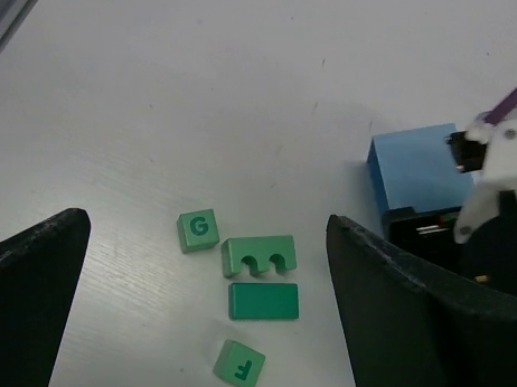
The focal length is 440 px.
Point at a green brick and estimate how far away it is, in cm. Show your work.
Position in the image: (238, 367)
Edge pixels: (218, 356), (258, 373)
Size in the image = √((258 − 218)² + (373 − 356)²) = 43 px
True size ≈ 3.4 cm
Depth = focal length × true size ÷ size in the image = 440 × 3.4 ÷ 43 = 34.8 cm
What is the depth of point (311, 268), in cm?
40.6
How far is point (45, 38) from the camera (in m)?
0.427
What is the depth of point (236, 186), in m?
0.417
